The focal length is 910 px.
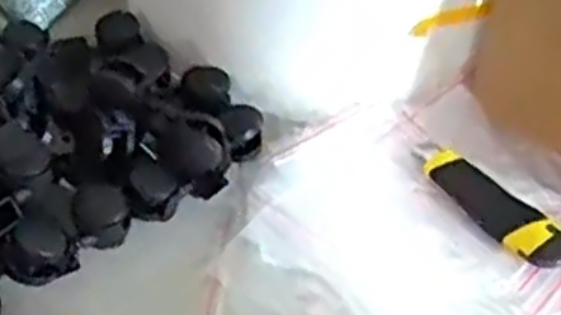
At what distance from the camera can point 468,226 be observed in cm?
72.5

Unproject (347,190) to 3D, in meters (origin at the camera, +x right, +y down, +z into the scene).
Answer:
(0.055, 0.027, 0.746)

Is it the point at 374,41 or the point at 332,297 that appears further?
the point at 374,41

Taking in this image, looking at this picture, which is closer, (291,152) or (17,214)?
(17,214)

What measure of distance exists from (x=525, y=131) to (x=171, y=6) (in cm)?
33.7

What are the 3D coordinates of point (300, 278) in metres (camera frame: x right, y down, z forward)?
(0.015, 0.090, 0.677)

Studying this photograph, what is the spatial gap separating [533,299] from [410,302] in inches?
3.63

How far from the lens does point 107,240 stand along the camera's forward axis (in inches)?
27.16

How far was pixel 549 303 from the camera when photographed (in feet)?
2.212

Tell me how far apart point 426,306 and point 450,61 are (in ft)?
0.802

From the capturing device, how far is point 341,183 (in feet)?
2.458

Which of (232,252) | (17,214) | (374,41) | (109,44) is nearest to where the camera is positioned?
(17,214)

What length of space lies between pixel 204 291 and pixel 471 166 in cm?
24.4

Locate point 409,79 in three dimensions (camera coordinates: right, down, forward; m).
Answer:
(0.110, -0.067, 0.781)

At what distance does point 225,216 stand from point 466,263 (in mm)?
192

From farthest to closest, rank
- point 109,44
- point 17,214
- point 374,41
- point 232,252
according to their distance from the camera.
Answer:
point 109,44 → point 374,41 → point 232,252 → point 17,214

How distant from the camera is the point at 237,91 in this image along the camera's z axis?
81.5cm

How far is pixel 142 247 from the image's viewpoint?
2.295ft

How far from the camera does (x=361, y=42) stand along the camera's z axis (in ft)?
2.524

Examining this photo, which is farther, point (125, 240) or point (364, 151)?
point (364, 151)

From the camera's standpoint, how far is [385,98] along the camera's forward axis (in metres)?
0.791

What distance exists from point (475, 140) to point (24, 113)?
14.91 inches

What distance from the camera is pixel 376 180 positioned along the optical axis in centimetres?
75.5
